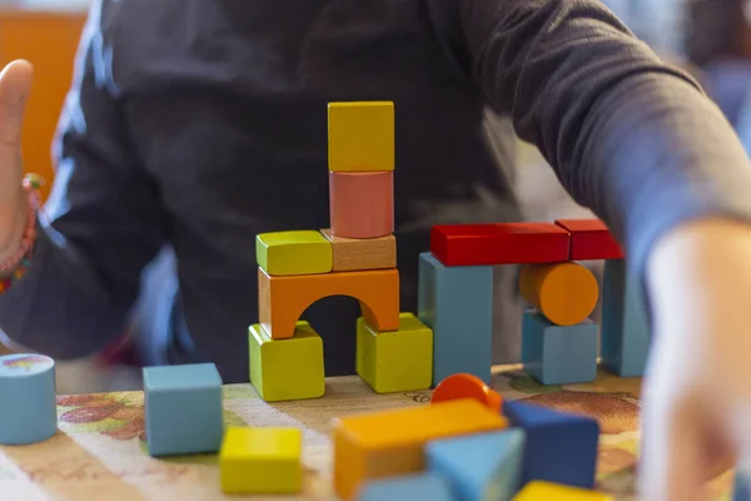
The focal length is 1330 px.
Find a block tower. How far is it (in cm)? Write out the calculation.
Location: (339, 272)
Edges: (322, 395), (367, 102)
Size in pixels = sqrt((367 - 322)^2 + (395 - 102)^2) = 296 px
Actual size: about 13.0 cm
Depth = focal length * actual size / size in pixels = 1330 * 13.0 / 296 = 58.4 cm
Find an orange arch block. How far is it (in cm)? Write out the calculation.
Location: (326, 284)
Edges: (258, 302), (398, 293)
Size in pixels = sqrt((398 - 258)^2 + (302 - 293)^2) = 140 px
Actual size: about 6.2 cm
Depth = focal length * actual size / size in pixels = 1330 * 6.2 / 140 = 58.9 cm
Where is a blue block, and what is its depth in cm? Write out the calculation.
Location: (457, 316)
Edges: (431, 253), (470, 373)
Size in pixels = sqrt((470 - 431)^2 + (373 - 253)^2) = 126 px
Actual size: about 5.7 cm
Depth = focal length * actual size / size in pixels = 1330 * 5.7 / 126 = 60.2 cm
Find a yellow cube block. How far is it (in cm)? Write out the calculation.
Location: (396, 356)
Edges: (356, 353), (432, 357)
Size in pixels = sqrt((432 - 356)^2 + (357 - 353)^2) = 76 px
Actual size: about 3.4 cm
Depth = focal length * actual size / size in pixels = 1330 * 3.4 / 76 = 59.5 cm
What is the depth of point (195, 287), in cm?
71.5
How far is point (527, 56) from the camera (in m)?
0.598
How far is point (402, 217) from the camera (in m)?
0.692
